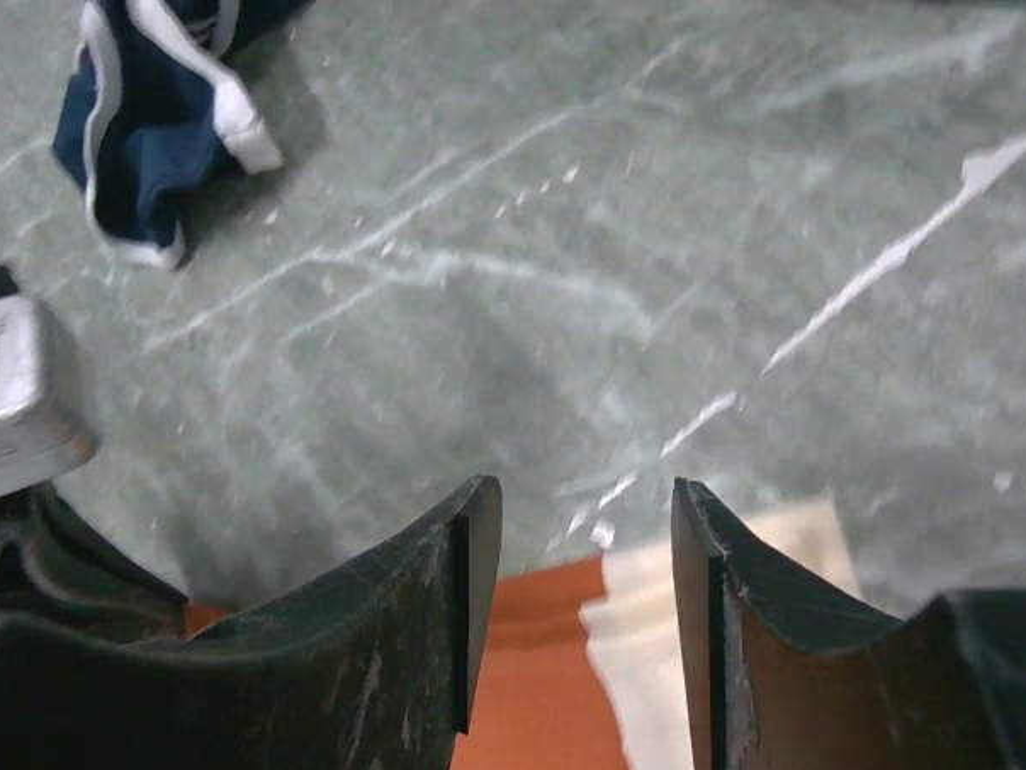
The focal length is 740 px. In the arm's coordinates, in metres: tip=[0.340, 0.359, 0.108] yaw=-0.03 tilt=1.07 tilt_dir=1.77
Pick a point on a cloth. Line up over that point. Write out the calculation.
Cloth: at (158, 126)
Spot straight below the gripper: (711, 506)
Error right in the picture ≈ -0.234 m
Error up in the picture ≈ 0.164 m
Picture right, in the arm's axes = (cos(yaw), sin(yaw)) = (cos(-0.03), sin(-0.03)) = (1.000, -0.030)
Picture up, in the arm's axes = (-sin(yaw), cos(yaw)) = (0.030, 1.000)
Move = error right · picture right + error up · picture up = -0.234 · (1.000, -0.030) + 0.164 · (0.030, 1.000) = (-0.229, 0.171) m
Target = tip + move = (0.340, 0.359) + (-0.229, 0.171) = (0.111, 0.530) m
Distance to move = √((-0.229)² + 0.171²) = 0.286 m
Lined up before moving (within 0.02 m)? 0.286 ≥ 0.02, so no
